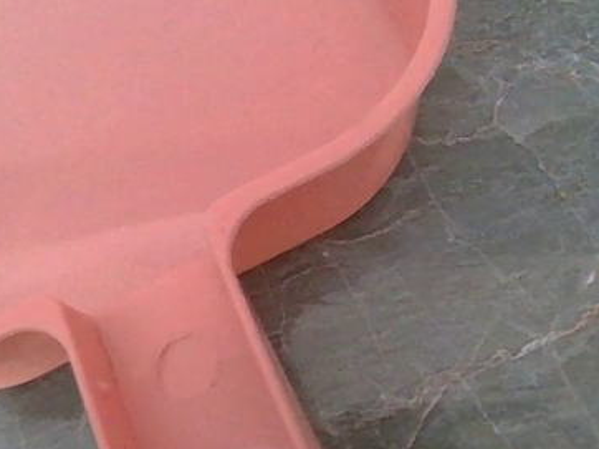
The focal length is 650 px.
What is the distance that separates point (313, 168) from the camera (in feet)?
0.32

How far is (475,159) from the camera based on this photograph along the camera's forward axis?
130 mm

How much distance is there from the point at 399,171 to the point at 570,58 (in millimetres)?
41

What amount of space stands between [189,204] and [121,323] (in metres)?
0.04

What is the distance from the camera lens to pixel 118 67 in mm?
143

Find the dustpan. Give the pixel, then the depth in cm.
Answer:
[58, 110], 14.1 cm

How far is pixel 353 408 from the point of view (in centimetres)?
11.6

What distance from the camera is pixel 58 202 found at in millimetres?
134

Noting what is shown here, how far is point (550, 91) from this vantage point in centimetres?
13.4

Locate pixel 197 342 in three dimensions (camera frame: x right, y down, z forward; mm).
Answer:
(-15, 17, 92)

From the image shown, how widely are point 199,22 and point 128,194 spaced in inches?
1.64

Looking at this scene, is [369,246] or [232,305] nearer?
[232,305]

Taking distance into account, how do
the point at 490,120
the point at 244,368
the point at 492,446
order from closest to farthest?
the point at 244,368 → the point at 492,446 → the point at 490,120

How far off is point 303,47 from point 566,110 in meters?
0.05

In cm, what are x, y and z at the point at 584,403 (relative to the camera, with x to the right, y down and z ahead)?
(5.0, 3.1, 11.3)

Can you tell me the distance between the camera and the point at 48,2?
0.15m

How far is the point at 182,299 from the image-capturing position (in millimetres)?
95

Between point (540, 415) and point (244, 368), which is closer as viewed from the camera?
point (244, 368)
